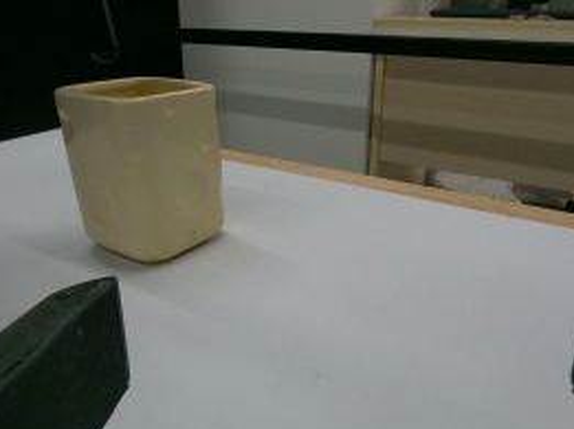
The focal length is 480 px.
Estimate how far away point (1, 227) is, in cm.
37.9
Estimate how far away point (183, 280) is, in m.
0.308
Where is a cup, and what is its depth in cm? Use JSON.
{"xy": [141, 135], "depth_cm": 27.8}
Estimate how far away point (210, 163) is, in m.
0.324
